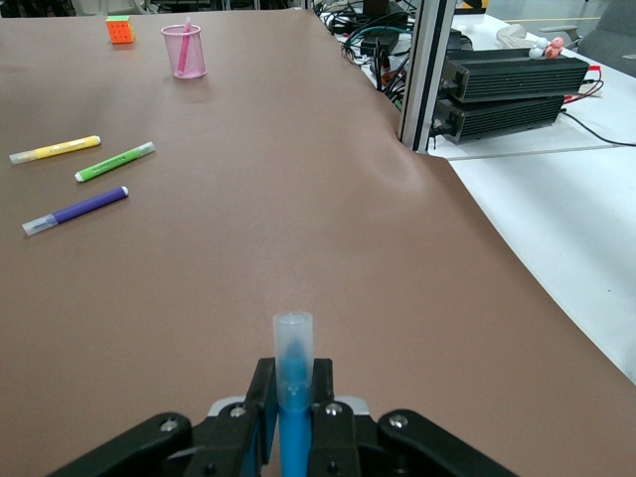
On the image's horizontal axis, does the pink cup at (182, 44) fall left or right of the blue marker at (292, 327)?
left
Toward the blue marker at (292, 327) in the image: is the pink cup at (182, 44) moved up or down?
down
Is the pink cup at (182, 44) less than 20 centimeters in width? (Y/N)
Y
which direction in depth does the blue marker at (292, 327) travel to get to the pink cup at (182, 44): farther from the camera or closer to it?
farther
